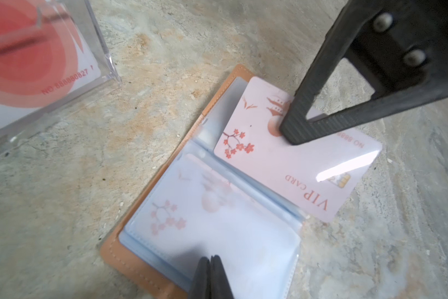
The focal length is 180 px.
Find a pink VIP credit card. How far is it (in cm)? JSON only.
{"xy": [296, 161], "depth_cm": 11.2}
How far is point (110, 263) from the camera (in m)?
0.09
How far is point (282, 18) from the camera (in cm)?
21.8
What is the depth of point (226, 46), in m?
0.17
